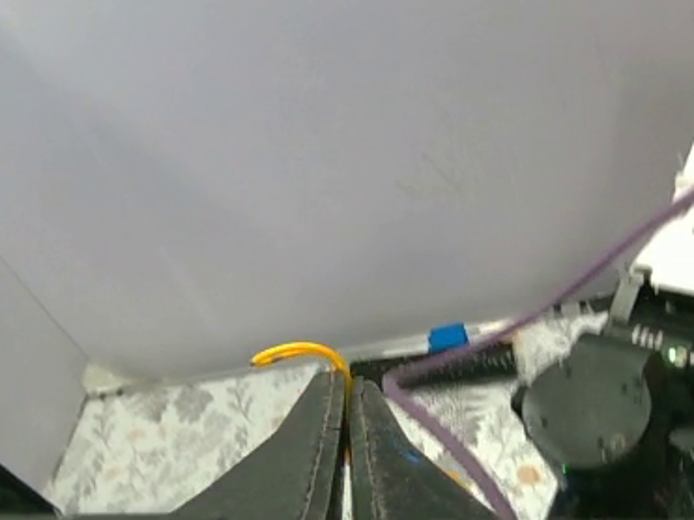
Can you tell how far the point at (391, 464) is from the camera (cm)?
Approximately 9.4 cm.
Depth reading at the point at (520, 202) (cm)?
Approximately 77.6 cm.
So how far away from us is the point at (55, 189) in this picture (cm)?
Approximately 83.6 cm.
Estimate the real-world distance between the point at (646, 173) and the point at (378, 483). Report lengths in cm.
Approximately 72.2 cm.
